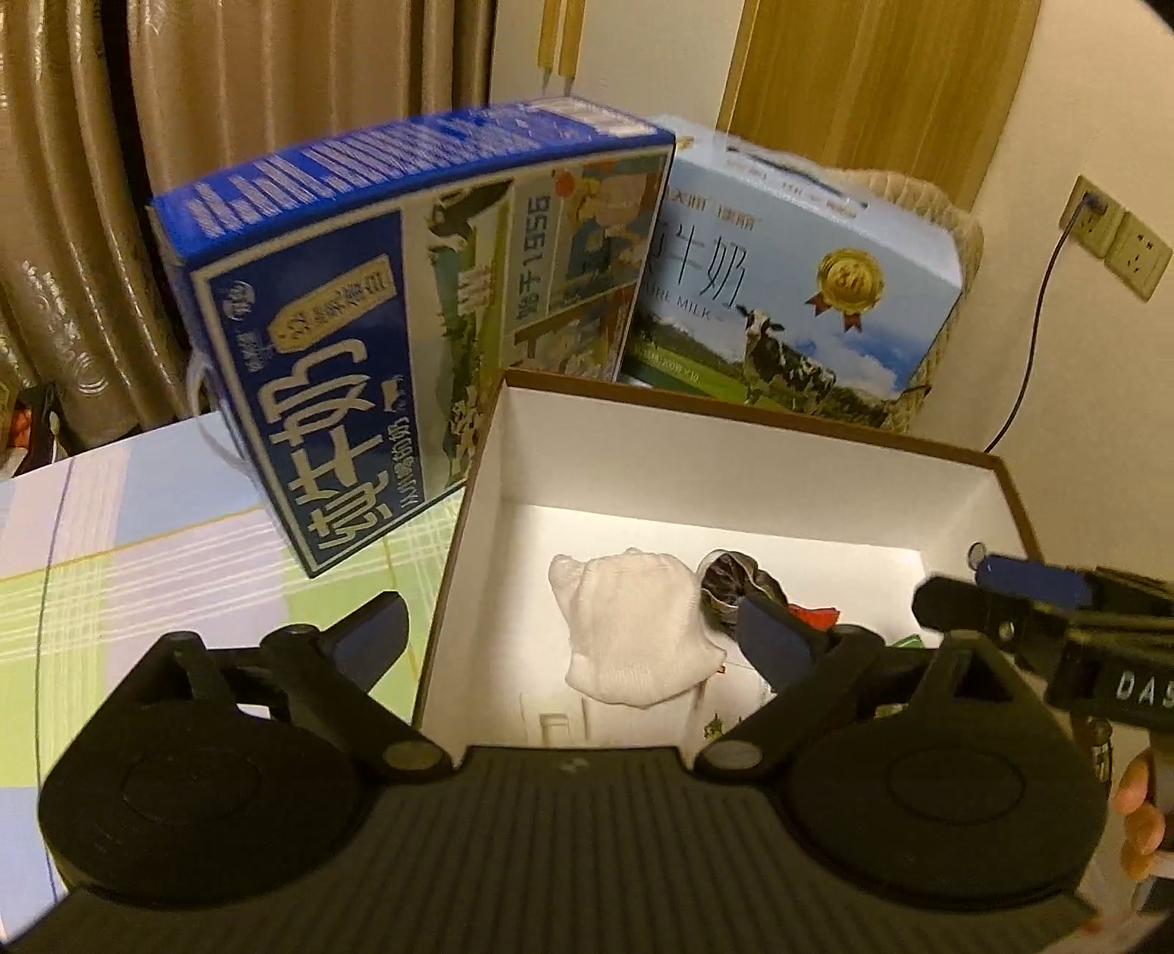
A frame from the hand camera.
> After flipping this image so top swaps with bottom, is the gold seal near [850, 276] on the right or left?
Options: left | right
right
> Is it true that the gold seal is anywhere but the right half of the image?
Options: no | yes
no
